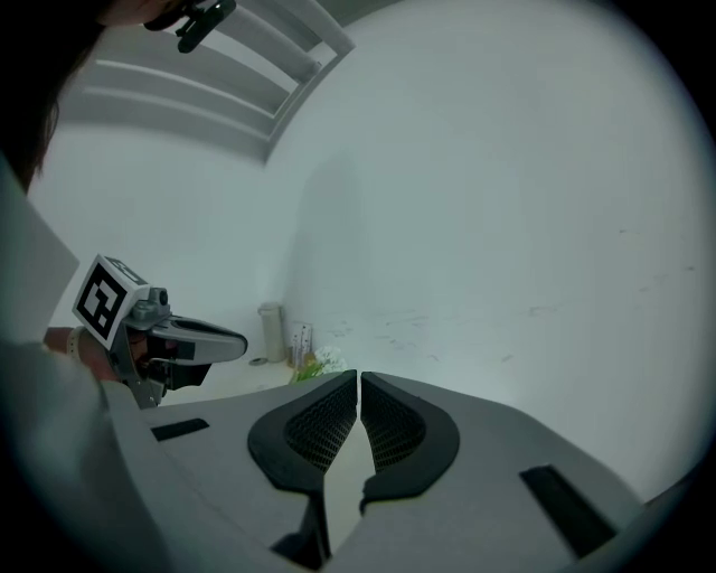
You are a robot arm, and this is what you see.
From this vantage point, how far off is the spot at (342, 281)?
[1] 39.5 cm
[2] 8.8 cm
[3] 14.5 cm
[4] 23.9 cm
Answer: 1
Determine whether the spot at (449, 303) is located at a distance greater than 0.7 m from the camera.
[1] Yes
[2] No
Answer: 2
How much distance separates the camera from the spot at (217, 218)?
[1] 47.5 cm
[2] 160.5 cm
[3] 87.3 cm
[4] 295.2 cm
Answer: 1
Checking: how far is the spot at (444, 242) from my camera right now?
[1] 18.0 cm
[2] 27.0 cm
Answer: 2
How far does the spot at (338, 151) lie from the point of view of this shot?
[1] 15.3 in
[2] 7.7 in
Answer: 1
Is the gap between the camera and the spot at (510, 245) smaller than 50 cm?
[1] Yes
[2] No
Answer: 1
